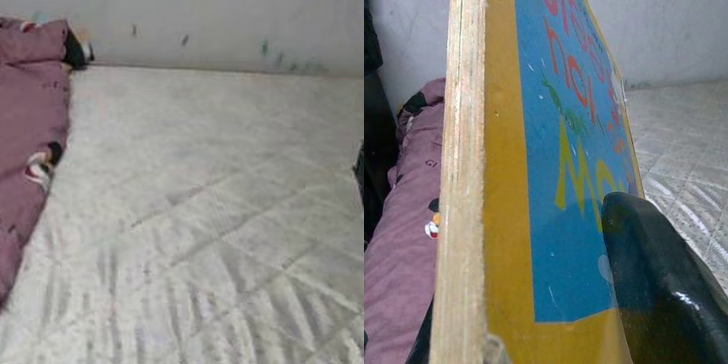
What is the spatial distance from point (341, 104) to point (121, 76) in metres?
0.465

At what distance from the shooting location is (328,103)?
1259 mm

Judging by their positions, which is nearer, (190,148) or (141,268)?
(141,268)

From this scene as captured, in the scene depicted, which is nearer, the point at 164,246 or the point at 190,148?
the point at 164,246

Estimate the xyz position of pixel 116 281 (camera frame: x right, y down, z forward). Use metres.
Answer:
(-0.079, 0.116, 0.707)

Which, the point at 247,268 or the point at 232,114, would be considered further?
the point at 232,114

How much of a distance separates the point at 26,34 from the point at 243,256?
732mm

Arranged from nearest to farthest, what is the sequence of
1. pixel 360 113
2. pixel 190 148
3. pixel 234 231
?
pixel 234 231 → pixel 190 148 → pixel 360 113

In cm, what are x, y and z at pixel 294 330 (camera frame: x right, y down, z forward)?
(11.8, 15.7, 66.8)

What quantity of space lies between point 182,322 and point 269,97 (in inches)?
27.61

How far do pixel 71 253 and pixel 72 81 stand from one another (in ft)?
1.939

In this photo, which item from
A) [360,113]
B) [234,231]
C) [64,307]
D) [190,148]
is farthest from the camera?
[360,113]

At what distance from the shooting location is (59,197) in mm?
849

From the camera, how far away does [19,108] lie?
1.012m

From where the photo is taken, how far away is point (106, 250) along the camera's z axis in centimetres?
75.4

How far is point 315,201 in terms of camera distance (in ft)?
2.969

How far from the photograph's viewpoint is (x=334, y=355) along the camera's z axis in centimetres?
64.4

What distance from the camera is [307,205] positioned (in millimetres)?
891

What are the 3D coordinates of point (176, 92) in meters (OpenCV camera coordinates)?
(-0.014, -0.187, 1.234)

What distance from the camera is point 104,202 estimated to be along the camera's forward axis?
0.848 metres

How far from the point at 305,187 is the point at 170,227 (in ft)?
0.809

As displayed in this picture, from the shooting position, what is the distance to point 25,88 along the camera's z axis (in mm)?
1086

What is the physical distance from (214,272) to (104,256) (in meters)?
0.136
